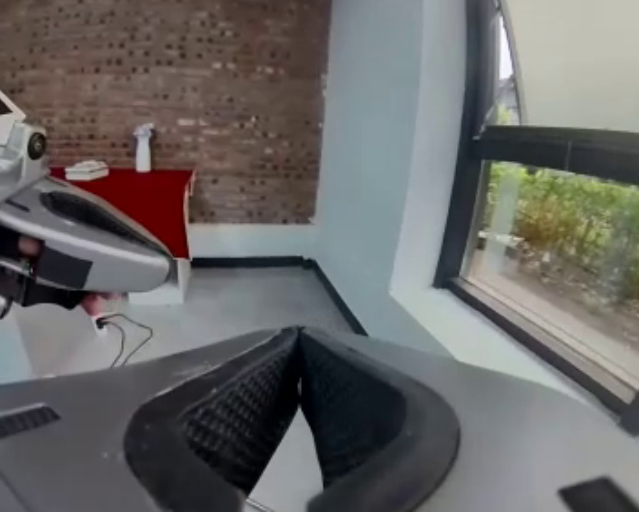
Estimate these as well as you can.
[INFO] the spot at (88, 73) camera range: 4.1 ft
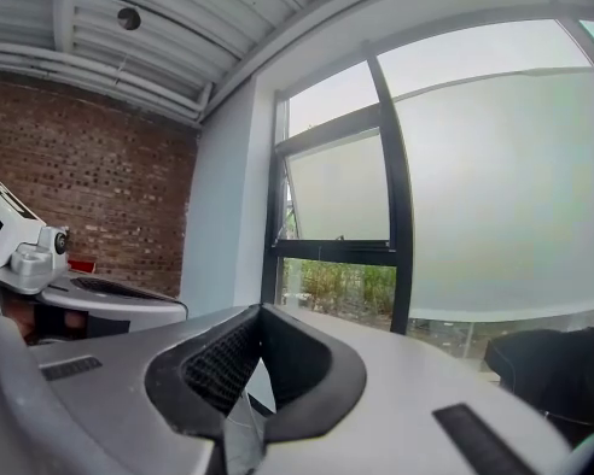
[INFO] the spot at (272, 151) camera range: 4.7 ft
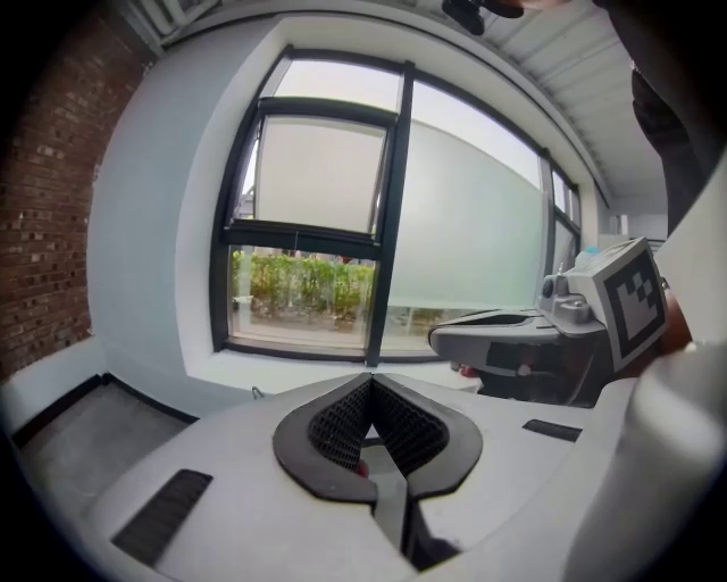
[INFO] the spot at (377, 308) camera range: 3.0 ft
